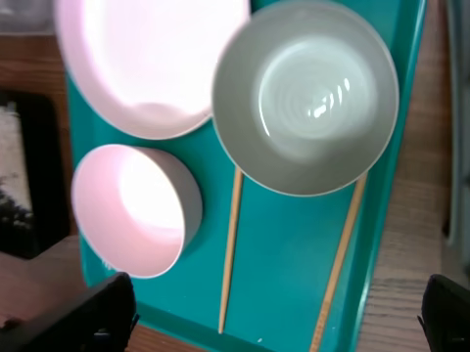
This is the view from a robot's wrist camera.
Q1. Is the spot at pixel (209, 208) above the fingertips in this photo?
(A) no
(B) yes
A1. (B) yes

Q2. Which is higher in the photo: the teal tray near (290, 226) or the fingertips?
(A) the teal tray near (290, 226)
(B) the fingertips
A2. (A) the teal tray near (290, 226)

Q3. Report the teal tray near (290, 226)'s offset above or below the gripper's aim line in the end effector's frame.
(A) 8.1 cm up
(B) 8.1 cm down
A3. (B) 8.1 cm down

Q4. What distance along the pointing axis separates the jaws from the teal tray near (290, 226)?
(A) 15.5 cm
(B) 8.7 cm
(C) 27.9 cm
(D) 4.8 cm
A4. (A) 15.5 cm

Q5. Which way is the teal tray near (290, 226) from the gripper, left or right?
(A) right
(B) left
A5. (A) right

